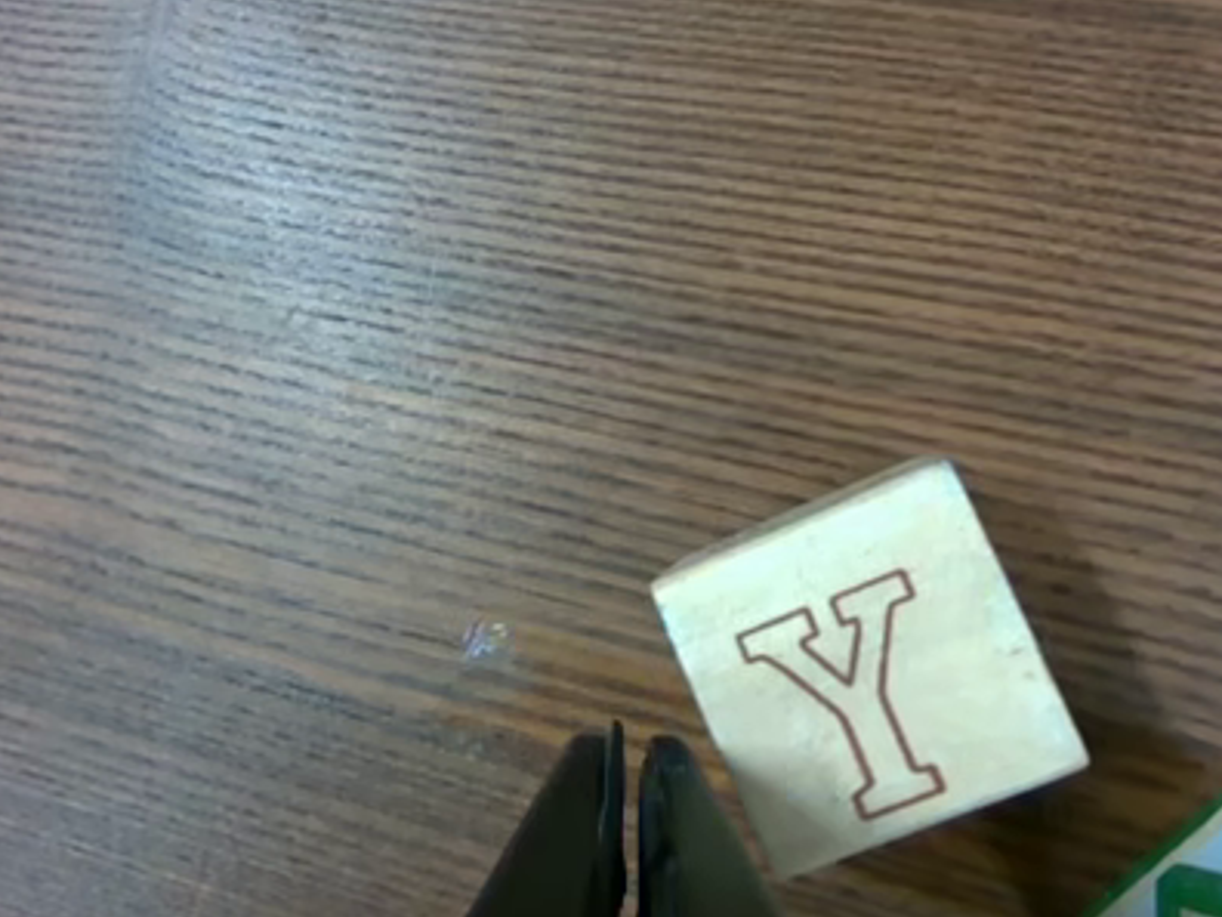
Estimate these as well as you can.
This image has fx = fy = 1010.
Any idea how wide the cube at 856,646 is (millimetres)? 30 millimetres
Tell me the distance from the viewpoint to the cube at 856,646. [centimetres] 9.0 centimetres
